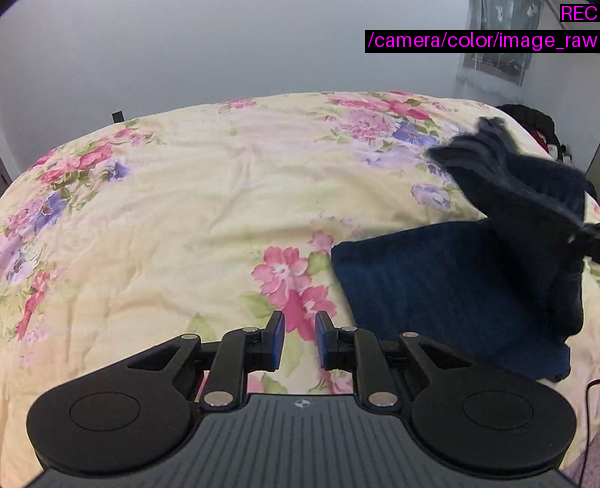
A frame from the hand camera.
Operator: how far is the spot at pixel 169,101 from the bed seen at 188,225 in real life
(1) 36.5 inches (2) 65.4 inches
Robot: 2
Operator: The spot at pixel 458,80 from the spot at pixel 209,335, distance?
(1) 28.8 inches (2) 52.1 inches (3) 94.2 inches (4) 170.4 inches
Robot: 3
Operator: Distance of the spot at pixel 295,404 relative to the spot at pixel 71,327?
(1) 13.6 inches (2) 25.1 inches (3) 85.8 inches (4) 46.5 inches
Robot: 1
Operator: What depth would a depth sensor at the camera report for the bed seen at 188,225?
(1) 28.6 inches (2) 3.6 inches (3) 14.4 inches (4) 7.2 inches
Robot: 3
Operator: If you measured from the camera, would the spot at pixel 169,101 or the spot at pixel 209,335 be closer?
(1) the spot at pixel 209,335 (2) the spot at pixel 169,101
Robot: 1
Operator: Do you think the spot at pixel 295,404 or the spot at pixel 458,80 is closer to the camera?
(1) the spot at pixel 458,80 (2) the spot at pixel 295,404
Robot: 2
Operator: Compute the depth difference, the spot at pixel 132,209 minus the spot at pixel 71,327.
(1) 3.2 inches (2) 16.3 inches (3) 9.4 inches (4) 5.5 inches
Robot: 4
